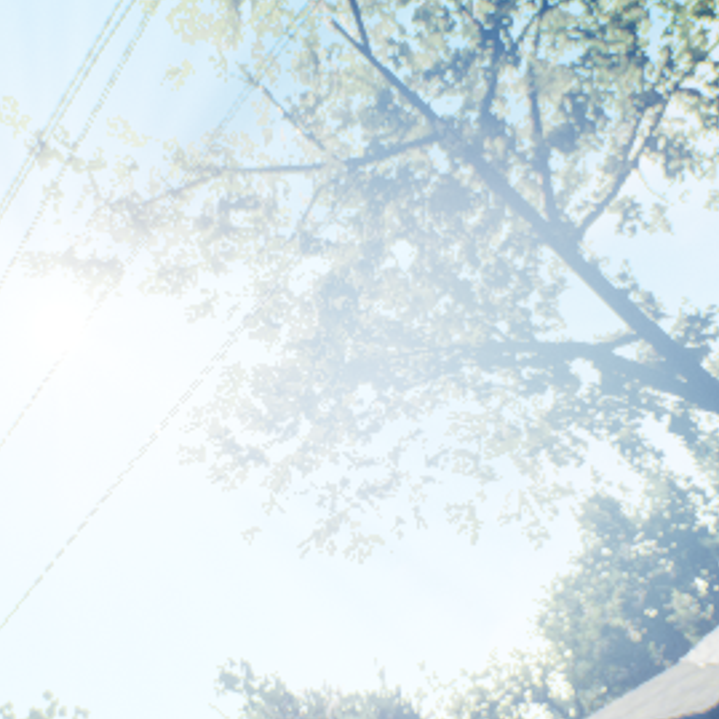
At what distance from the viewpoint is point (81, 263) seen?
20.5 meters

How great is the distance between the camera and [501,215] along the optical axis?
20.9 m

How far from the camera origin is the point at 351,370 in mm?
20322

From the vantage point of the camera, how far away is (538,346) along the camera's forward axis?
22.6 meters

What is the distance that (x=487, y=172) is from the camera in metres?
18.9

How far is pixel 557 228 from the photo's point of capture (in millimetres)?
18861

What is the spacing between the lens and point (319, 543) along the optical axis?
67.0 feet

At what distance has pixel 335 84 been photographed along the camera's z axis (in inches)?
684

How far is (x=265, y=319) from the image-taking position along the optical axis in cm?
1786
